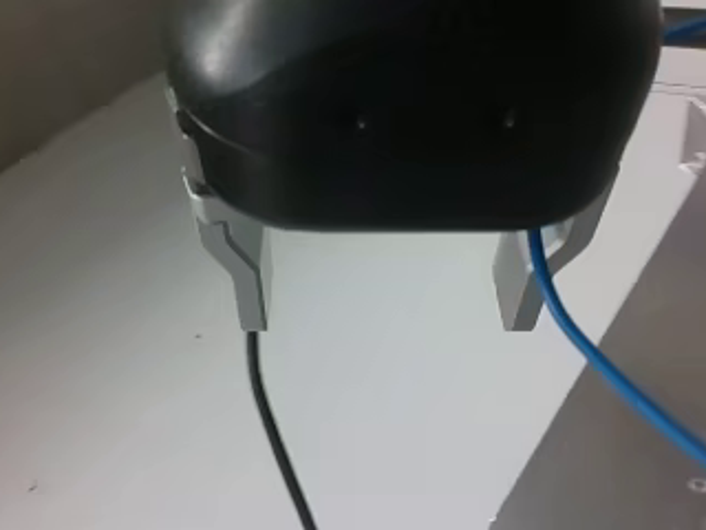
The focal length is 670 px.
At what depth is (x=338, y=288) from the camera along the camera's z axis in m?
1.299

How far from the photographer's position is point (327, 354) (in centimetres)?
116.6

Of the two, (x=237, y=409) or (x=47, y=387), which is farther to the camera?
(x=47, y=387)

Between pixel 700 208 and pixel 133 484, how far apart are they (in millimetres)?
949

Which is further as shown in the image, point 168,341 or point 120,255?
point 120,255

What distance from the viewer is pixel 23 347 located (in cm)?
136.8

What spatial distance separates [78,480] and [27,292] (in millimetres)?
621

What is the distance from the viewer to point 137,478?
1040 millimetres

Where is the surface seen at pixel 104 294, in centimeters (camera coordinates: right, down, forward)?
(-54.4, 6.5, 145.6)

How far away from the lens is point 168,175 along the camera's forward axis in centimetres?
183.0

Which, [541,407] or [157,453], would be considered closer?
[541,407]

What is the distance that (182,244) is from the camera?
5.106ft

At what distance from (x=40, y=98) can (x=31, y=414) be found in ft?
4.031

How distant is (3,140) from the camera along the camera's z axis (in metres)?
2.024

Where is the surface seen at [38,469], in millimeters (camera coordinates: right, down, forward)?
(-524, 340, 1099)

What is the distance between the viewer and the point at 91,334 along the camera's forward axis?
1358 millimetres

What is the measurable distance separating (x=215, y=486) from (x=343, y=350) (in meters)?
0.313
